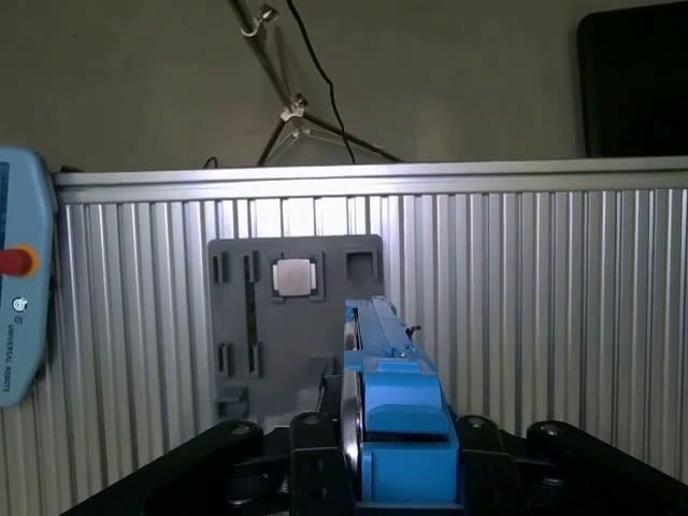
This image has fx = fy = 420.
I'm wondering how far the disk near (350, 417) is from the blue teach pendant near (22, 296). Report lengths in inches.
Roughly 20.3 in.
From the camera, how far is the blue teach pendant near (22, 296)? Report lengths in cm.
Roughly 46.8 cm.
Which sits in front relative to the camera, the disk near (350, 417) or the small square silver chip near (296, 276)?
The disk.
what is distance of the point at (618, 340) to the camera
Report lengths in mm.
Roughly 511 mm.
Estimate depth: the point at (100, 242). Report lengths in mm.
Roughly 506 mm.
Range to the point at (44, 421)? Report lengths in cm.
Roughly 52.0 cm.
